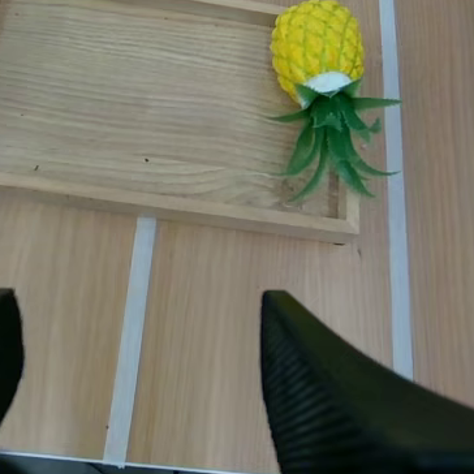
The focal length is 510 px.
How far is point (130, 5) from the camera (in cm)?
36.1
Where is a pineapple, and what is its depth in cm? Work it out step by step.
Position in the image: (317, 46)
Edges: (329, 0), (341, 178)
Apparent size = √((341 − 329)² + (178 − 0)²) = 178 px
Actual size ≈ 11.1 cm
Distance from the camera = focal length × actual size / apparent size = 510 × 11.1 / 178 = 31.8 cm
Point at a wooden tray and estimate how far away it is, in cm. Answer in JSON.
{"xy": [103, 93], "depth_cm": 33.6}
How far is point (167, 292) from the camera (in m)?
0.305
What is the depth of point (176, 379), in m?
0.290
